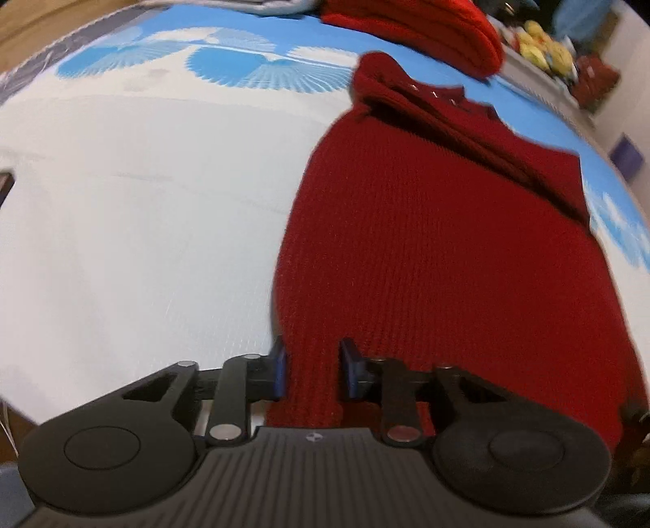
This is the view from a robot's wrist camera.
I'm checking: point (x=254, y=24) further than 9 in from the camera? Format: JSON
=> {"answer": true}
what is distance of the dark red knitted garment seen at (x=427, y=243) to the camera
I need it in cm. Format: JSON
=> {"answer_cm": 20.1}
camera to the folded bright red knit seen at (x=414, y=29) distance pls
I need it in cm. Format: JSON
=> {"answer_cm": 61.2}
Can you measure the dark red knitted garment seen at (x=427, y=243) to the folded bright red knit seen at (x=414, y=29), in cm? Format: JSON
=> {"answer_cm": 79.9}
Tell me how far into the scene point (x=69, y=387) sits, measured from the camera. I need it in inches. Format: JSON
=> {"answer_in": 4.8}
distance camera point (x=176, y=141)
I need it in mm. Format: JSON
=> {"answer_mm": 241}
